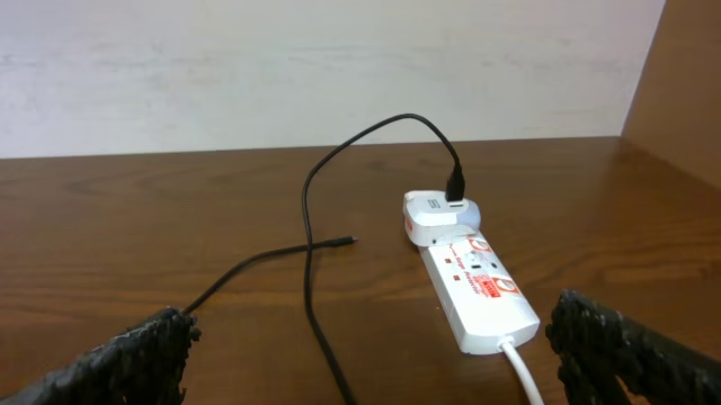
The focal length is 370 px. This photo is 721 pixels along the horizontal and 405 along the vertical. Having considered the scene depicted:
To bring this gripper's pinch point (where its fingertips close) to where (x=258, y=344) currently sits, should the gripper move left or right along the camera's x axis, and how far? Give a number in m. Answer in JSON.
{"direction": "left", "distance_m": 0.077}

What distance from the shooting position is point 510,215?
443 mm

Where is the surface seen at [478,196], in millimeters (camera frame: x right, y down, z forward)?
(160, -6, 482)

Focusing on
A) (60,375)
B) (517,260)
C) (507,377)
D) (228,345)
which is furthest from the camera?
(517,260)

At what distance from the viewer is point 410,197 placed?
14.96 inches

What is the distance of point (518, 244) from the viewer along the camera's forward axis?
0.394 m

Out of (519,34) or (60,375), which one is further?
(519,34)

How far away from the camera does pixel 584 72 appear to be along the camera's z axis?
59.8cm

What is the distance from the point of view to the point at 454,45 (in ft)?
1.817

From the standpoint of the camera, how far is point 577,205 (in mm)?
465

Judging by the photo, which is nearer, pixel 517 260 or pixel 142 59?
pixel 517 260

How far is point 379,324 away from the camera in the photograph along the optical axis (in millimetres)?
302

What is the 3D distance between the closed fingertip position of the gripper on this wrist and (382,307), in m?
0.232

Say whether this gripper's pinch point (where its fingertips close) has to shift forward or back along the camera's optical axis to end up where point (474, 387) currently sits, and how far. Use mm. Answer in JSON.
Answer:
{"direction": "forward", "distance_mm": 160}

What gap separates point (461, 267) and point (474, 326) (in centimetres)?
6.4

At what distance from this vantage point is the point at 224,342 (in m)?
0.286

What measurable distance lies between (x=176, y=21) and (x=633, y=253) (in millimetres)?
630

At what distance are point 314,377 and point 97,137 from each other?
1.762ft

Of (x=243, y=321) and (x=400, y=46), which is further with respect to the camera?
(x=400, y=46)

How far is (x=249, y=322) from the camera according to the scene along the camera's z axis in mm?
303

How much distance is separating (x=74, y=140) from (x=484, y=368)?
653mm

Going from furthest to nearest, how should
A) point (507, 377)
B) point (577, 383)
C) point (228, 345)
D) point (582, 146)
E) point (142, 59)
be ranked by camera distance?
point (582, 146)
point (142, 59)
point (228, 345)
point (507, 377)
point (577, 383)

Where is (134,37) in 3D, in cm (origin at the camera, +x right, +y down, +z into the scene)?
(-30.9, -22.7, 50.3)

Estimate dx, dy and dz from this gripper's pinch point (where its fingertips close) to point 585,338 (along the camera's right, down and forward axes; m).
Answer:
(0.051, -0.004, -0.014)

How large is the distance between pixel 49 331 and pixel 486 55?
624 mm

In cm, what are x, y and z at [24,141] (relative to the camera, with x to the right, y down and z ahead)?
(-51.5, -9.2, 56.1)

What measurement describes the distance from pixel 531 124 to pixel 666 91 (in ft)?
0.653
